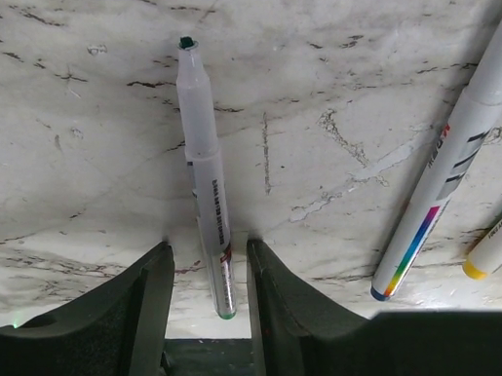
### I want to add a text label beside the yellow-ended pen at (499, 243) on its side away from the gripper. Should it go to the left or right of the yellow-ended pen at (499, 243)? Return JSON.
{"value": "right"}

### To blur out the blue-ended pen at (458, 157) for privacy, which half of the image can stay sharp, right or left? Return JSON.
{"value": "left"}

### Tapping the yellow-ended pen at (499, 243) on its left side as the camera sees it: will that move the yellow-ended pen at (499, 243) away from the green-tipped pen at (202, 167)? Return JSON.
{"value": "yes"}

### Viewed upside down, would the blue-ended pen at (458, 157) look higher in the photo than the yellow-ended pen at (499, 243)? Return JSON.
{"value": "no"}

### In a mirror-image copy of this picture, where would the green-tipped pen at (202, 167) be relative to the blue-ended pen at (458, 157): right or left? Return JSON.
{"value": "right"}

